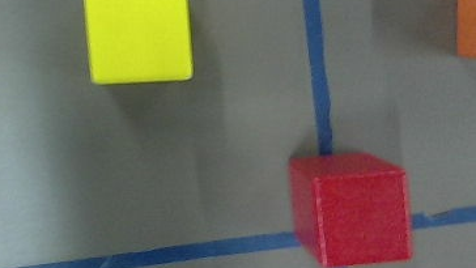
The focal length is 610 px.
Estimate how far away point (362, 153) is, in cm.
35.6
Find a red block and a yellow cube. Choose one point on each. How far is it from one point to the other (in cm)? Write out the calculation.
Red block: pixel (351, 199), depth ≈ 30.8 cm
Yellow cube: pixel (135, 18), depth ≈ 29.7 cm
Offset across the image ≈ 14.2 cm
Depth offset = 30.8 − 29.7 = 1.1 cm
Straight-line distance = √(offset across the image² + depth offset²) = √(14.2² + 1.1²) = 14.2 cm
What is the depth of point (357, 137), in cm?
35.7
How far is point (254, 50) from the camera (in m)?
0.350
